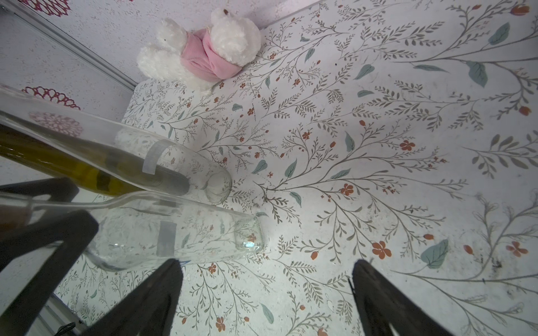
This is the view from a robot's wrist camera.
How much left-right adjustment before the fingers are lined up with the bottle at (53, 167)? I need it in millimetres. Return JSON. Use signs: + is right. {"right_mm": -296}
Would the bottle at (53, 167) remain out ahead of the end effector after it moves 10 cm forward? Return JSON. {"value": true}
